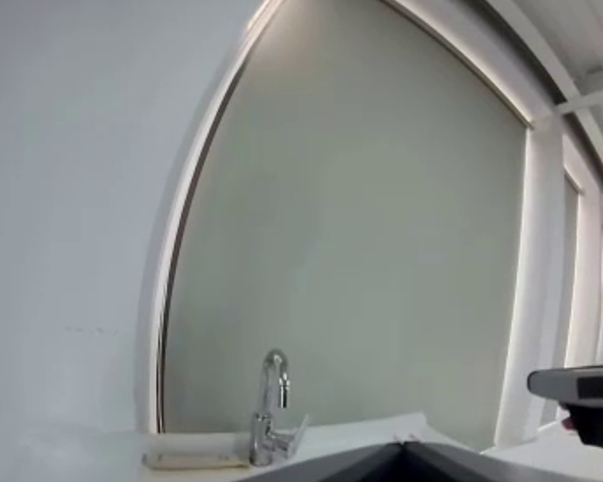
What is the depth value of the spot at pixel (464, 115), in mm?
Approx. 1121 millimetres
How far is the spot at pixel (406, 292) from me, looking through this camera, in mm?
Approx. 848 millimetres
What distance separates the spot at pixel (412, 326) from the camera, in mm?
Approx. 832 millimetres
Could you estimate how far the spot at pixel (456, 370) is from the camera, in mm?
Approx. 865 millimetres
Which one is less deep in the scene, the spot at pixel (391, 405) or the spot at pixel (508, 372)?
The spot at pixel (391, 405)
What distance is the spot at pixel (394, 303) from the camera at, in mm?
Approx. 825 millimetres
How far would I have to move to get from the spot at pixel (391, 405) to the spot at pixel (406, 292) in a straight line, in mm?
Approx. 407 millimetres
